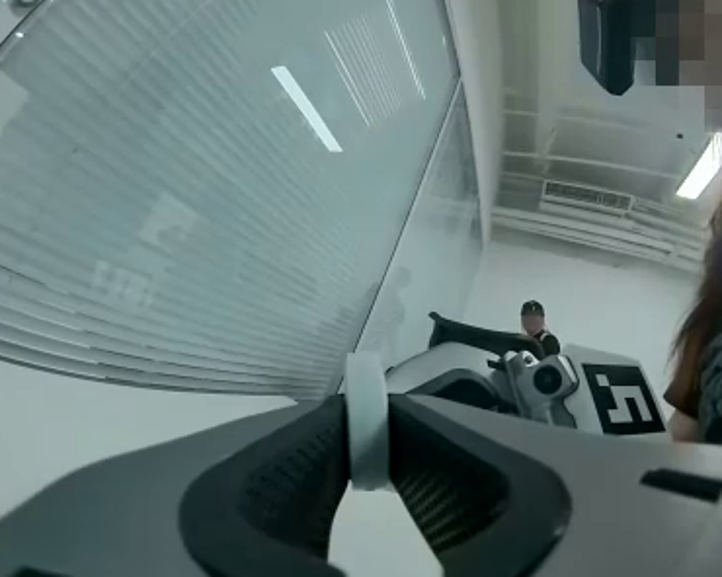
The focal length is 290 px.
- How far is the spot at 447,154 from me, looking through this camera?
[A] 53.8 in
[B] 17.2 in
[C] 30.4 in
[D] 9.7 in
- A
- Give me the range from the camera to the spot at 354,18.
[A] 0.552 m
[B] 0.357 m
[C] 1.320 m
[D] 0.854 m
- A
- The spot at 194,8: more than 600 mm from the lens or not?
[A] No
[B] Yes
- A
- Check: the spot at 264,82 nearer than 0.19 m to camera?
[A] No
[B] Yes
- A
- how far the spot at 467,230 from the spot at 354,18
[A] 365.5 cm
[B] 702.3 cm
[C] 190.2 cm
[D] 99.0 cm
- C
